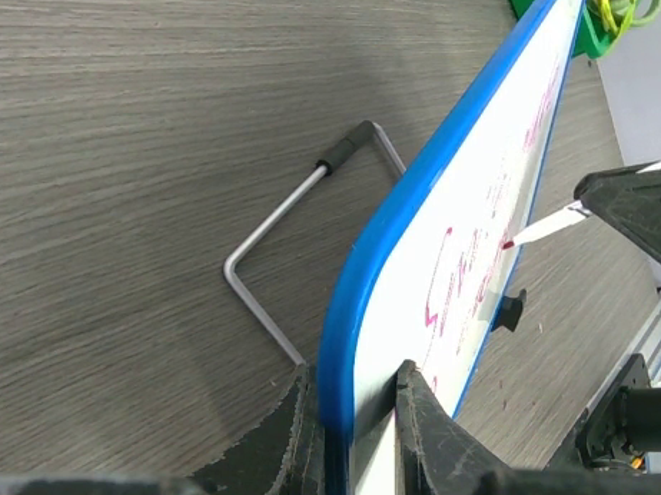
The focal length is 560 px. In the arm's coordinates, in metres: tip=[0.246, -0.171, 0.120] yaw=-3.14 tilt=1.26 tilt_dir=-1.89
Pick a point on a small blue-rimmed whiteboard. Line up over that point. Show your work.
Small blue-rimmed whiteboard: pixel (421, 285)
Spot straight below the gripper: (165, 405)
Offset right in the image ≈ 0.000 m
Offset up in the image ≈ 0.021 m
Image right, in the arm's axes = (cos(yaw), sin(yaw)) = (cos(-3.14), sin(-3.14)) = (-1.000, -0.002)
Image up, in the arm's axes = (-sin(yaw), cos(yaw)) = (0.002, -1.000)
Move = offset right × image right + offset up × image up = 0.000 × (-1.000, -0.002) + 0.021 × (0.002, -1.000) = (0.000, -0.021) m
New position = tip + move = (0.246, -0.171) + (0.000, -0.021) = (0.246, -0.192) m
Distance to move = √(0.000² + (-0.021)²) = 0.021 m
Already lined up (within 0.02 m)? 0.021 ≥ 0.02, so no
